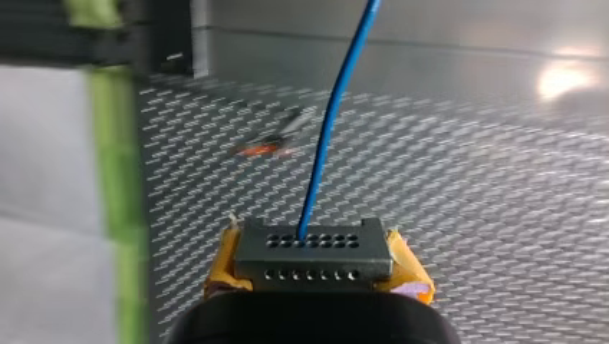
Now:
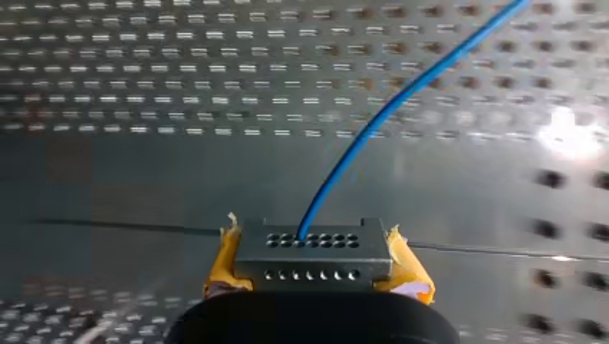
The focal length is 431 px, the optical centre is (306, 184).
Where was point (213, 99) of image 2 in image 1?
out of view
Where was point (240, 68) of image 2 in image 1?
out of view
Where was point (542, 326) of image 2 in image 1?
out of view
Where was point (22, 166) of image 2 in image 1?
out of view
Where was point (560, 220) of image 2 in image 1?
out of view
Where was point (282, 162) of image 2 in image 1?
out of view
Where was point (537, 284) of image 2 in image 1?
out of view
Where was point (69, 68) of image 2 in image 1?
out of view
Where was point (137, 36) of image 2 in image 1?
out of view
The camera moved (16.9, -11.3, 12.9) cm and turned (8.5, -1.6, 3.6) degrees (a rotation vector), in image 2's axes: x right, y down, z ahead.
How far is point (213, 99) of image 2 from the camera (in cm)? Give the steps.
Same point in image 1: out of view, so can't triangulate
Depth by eye ≈ 28.0 cm
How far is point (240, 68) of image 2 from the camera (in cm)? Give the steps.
Same point in image 1: out of view, so can't triangulate
Depth by eye ≈ 27.3 cm
